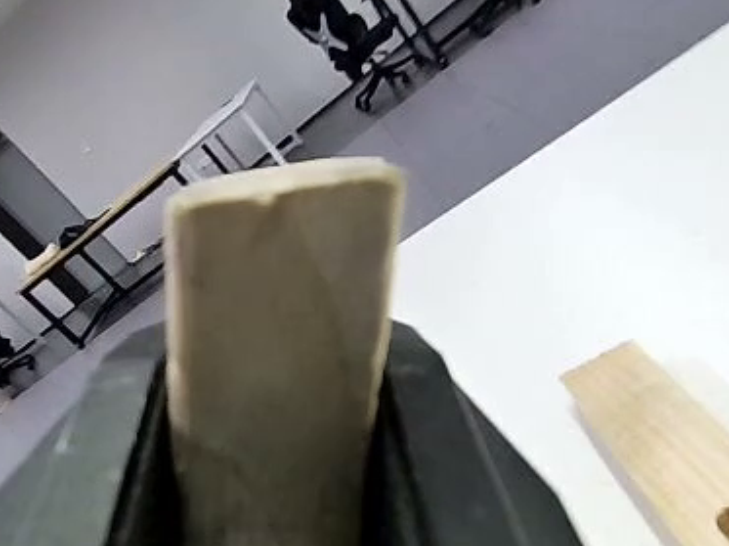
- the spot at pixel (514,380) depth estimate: 31.1 centimeters
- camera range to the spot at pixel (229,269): 5.9 centimeters
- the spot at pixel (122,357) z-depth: 7.2 centimeters
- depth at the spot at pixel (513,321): 34.4 centimeters
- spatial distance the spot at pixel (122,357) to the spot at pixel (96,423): 1.2 centimeters
